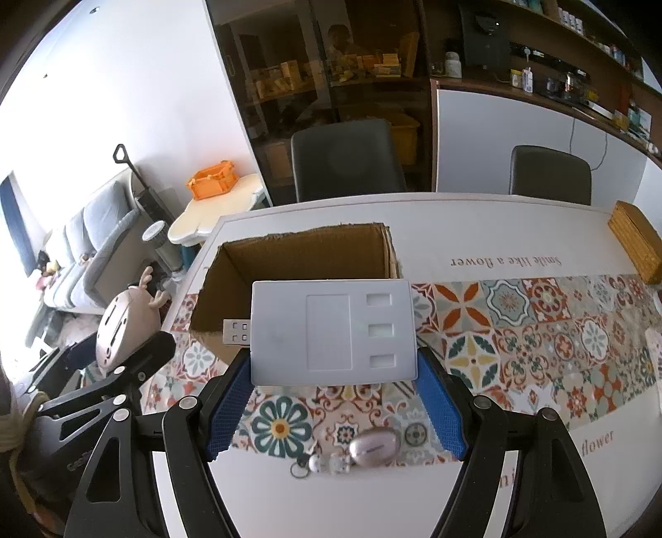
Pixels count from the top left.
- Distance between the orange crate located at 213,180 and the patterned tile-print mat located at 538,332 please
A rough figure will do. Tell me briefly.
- I get 161 cm.
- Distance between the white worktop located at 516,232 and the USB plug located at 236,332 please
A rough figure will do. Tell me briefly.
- I get 59 cm.
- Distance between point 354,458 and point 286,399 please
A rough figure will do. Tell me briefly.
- I get 13 cm.
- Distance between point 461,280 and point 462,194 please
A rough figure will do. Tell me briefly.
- I get 30 cm.
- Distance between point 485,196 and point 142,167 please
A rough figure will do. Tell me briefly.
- I get 221 cm.
